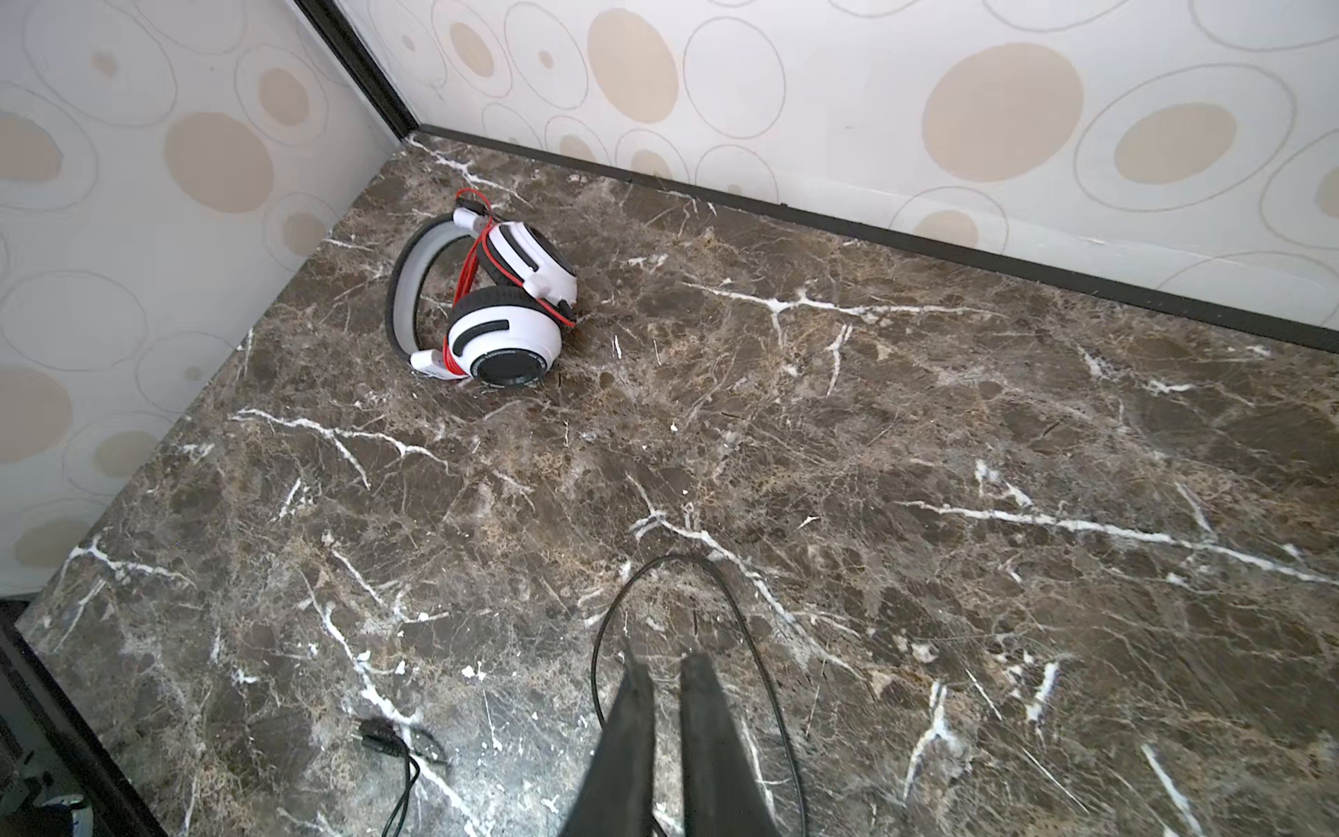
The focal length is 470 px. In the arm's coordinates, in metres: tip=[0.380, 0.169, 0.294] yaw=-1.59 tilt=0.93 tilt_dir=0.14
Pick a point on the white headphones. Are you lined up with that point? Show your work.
White headphones: at (504, 326)
Going straight down, the gripper lands at: (742, 661)
Error right in the image ~ -0.175 m
Error up in the image ~ 0.236 m
Image right, in the arm's axes = (cos(yaw), sin(yaw)) = (cos(-1.59), sin(-1.59)) = (-0.019, -1.000)
Image up, in the arm's axes = (-sin(yaw), cos(yaw)) = (1.000, -0.019)
Move = error right * image right + error up * image up = -0.175 * (-0.019, -1.000) + 0.236 * (1.000, -0.019) = (0.239, 0.171) m
New position = tip + move = (0.380, 0.169) + (0.239, 0.171) = (0.619, 0.340) m
Distance to move = sqrt(0.239**2 + 0.171**2) = 0.294 m
Lined up (within 0.02 m)? 0.294 >= 0.02, so no
